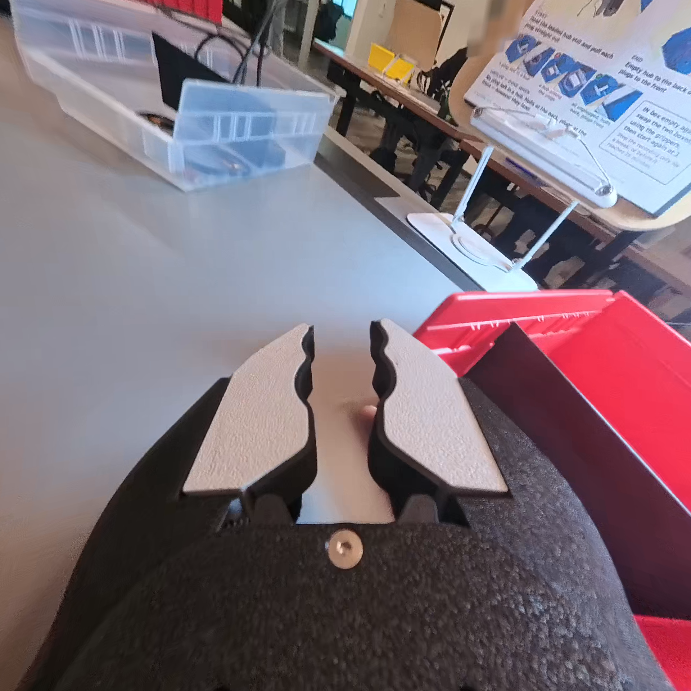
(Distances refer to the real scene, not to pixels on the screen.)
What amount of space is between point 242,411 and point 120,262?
0.231 meters

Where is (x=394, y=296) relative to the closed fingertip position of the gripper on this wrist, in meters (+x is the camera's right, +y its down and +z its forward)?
(0.058, -0.049, 0.195)

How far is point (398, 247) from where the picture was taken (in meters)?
0.423

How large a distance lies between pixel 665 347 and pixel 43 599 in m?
0.479

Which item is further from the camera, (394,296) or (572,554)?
(394,296)

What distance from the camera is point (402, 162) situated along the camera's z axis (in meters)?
3.142

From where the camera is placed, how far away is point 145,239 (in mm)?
258

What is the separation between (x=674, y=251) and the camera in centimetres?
150.0

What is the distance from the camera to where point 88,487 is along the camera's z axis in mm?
142

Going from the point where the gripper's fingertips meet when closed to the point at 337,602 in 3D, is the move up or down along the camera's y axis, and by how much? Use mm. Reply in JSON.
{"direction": "down", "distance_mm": 47}

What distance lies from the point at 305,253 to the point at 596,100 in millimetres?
380

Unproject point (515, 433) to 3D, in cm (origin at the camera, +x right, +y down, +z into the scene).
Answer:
(4.4, 2.3, 7.5)

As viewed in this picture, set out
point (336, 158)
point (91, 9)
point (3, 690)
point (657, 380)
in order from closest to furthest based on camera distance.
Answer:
point (3, 690)
point (657, 380)
point (91, 9)
point (336, 158)

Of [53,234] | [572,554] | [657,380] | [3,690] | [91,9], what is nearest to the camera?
[572,554]

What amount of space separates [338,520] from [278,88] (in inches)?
24.16

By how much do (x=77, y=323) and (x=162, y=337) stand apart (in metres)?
0.049

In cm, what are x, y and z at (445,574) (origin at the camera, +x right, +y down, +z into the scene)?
(1.6, 3.7, 4.6)

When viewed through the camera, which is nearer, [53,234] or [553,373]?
[553,373]

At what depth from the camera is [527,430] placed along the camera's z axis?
229 mm

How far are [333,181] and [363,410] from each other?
0.422m

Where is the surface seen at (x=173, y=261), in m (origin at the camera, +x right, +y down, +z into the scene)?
(-0.150, -0.074, 0.254)

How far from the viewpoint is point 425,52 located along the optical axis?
5.331 ft

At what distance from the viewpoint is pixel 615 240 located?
1.006 meters

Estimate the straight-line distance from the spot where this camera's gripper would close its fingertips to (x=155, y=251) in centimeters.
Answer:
21.1

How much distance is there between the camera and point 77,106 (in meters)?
0.311

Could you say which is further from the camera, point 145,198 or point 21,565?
point 145,198

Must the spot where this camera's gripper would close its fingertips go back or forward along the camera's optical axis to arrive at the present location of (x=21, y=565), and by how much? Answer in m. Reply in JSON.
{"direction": "back", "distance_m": 0.025}
